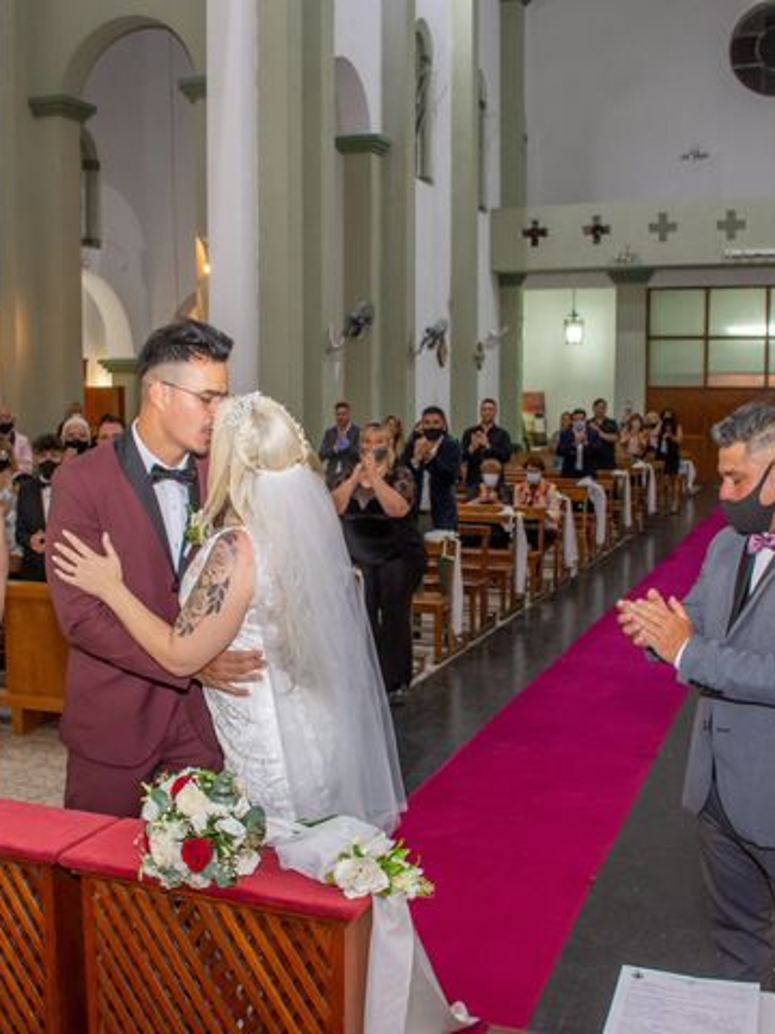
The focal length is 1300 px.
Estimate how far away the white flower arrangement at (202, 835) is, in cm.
265.0
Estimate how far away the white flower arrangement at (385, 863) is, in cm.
264.1
